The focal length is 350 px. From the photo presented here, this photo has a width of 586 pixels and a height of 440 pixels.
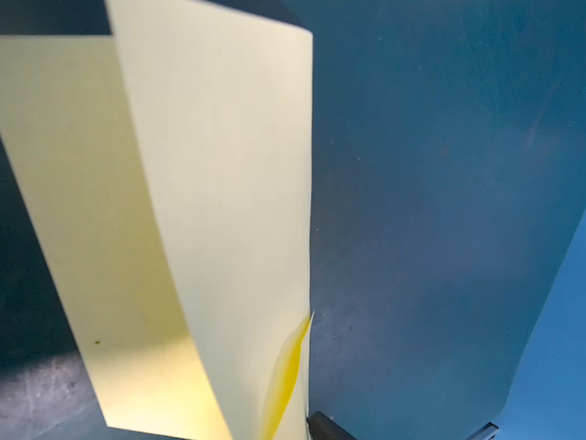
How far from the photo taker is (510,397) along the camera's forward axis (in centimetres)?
49.9

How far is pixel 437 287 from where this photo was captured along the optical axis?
0.261 meters

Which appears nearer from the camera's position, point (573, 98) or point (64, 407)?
point (64, 407)

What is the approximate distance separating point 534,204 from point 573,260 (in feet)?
0.574

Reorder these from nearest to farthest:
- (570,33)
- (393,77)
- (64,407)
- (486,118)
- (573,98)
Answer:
(64,407)
(393,77)
(486,118)
(570,33)
(573,98)

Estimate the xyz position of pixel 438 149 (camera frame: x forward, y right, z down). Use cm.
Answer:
(21.1, 8.0, -3.4)

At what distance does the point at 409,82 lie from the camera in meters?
0.179

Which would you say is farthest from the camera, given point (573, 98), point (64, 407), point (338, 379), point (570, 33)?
point (573, 98)

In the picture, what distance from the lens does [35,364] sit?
0.312ft

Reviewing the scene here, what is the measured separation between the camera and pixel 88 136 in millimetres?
87

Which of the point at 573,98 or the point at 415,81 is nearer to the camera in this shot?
the point at 415,81

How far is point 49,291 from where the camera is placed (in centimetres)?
9.3

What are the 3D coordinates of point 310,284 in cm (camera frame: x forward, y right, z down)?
(16.3, 0.8, 2.9)

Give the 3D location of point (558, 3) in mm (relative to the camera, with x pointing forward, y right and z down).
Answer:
(255, 164, -124)

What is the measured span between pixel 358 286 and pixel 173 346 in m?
0.108

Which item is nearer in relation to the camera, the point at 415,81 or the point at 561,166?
the point at 415,81

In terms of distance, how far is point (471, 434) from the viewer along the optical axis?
0.464m

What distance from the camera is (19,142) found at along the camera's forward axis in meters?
0.082

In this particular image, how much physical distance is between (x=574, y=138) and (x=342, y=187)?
0.994 ft

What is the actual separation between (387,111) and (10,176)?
0.481 ft

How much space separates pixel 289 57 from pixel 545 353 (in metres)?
0.528

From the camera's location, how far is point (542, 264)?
42.1cm

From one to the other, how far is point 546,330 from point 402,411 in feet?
1.010
